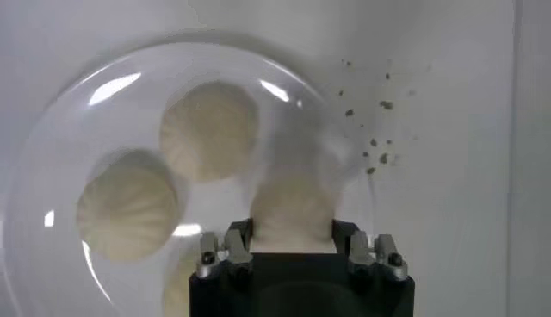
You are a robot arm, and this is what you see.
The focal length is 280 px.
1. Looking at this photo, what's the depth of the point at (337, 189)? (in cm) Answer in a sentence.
The range from the camera to the point at (337, 189) is 27.0 centimetres.
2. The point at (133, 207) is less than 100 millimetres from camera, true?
nope
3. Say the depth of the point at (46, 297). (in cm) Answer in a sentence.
From the viewpoint of this photo, the point at (46, 297) is 23.7 centimetres away.
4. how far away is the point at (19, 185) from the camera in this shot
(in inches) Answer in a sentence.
The point at (19, 185) lies at roughly 9.0 inches from the camera.
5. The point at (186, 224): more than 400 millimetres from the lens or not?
nope
